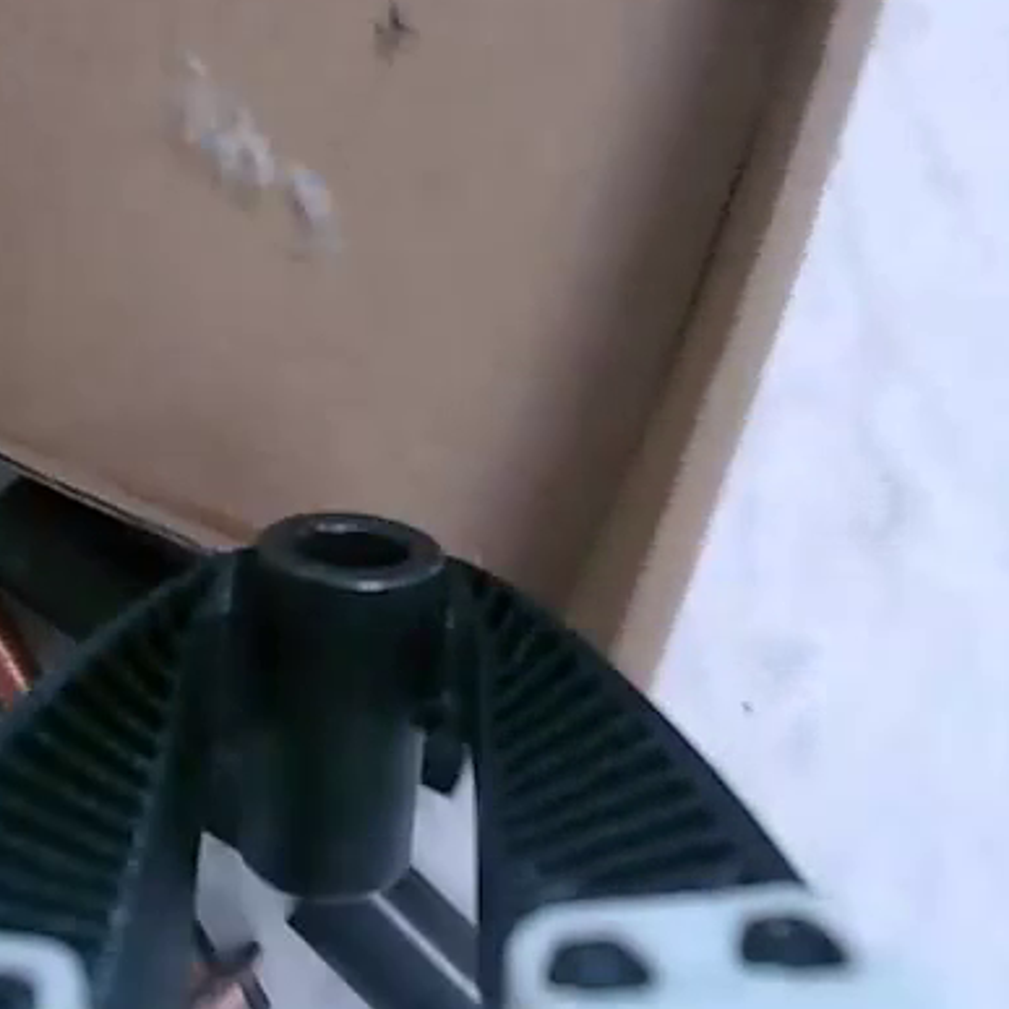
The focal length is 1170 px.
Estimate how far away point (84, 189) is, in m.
0.21
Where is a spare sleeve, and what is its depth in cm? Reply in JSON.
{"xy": [71, 548], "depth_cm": 19.0}
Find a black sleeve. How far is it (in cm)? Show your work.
Location: (345, 707)
Edge pixels: (309, 899), (360, 514)
Apparent size = √((360 − 309)² + (899 − 514)²) = 388 px
Real size ≈ 4.2 cm
Distance = focal length × real size ÷ apparent size = 1170 × 4.2 ÷ 388 = 12.7 cm
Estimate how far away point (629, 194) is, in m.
0.21
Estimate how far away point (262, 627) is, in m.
0.12
